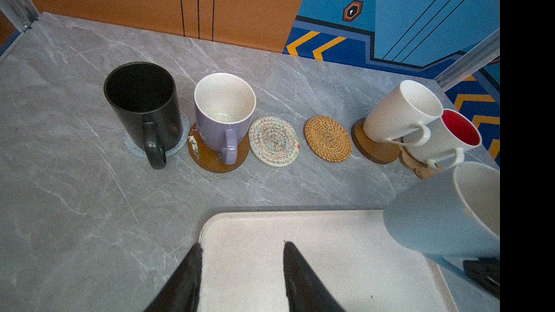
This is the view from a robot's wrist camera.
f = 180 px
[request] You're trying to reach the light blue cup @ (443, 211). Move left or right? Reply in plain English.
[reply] The side of the gripper that the light blue cup @ (443, 211) is on is the right.
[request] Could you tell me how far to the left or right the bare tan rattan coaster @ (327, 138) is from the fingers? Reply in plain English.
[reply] Taken left-right from the claw, the bare tan rattan coaster @ (327, 138) is located 18.2 cm right.
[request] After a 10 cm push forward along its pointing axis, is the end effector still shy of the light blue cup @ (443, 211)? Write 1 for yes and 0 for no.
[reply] 0
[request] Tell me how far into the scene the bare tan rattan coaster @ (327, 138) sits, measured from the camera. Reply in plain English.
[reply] From the viewpoint of this photo, the bare tan rattan coaster @ (327, 138) is 37.3 cm away.
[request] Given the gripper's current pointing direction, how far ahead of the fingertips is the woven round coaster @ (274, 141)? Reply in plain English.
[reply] To be level with the woven round coaster @ (274, 141), the gripper must still advance 25.3 cm.
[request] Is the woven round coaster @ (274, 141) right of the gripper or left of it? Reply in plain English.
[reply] With the gripper as reference, the woven round coaster @ (274, 141) sits to the right.
